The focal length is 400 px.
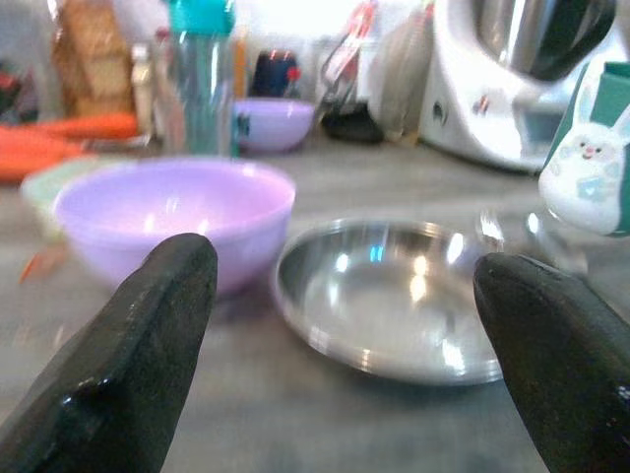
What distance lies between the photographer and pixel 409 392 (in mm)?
201

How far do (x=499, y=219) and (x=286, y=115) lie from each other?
0.31 meters

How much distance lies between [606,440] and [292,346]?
0.18 metres

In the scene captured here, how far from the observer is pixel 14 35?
58.2 cm

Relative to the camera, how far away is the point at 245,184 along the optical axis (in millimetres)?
307

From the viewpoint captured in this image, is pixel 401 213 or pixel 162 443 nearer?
pixel 162 443

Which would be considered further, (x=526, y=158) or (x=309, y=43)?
(x=309, y=43)

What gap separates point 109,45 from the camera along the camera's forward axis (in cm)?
59.3

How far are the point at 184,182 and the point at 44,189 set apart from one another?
0.365 ft

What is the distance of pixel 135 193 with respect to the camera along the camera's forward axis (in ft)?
0.95

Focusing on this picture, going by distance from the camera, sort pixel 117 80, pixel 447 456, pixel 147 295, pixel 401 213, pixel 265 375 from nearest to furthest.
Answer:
pixel 147 295 < pixel 447 456 < pixel 265 375 < pixel 401 213 < pixel 117 80

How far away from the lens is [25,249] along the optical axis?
12.21 inches

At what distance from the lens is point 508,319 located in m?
0.09

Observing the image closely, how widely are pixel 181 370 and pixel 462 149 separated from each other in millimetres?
591

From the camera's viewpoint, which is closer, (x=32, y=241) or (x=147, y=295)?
(x=147, y=295)

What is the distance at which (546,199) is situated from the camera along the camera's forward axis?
0.989 ft

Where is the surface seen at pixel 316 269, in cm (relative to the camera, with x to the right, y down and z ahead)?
(-0.2, 2.3, 27.3)

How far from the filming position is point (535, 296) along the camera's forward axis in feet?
0.26

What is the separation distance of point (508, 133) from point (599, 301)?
1.783 ft

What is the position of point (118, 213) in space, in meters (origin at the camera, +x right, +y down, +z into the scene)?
(-0.138, -0.016, 0.273)

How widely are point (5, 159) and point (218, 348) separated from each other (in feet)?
1.24

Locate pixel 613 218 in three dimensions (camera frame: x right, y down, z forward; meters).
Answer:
(0.199, -0.012, 0.269)

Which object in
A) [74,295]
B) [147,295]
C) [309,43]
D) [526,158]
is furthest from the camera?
[309,43]
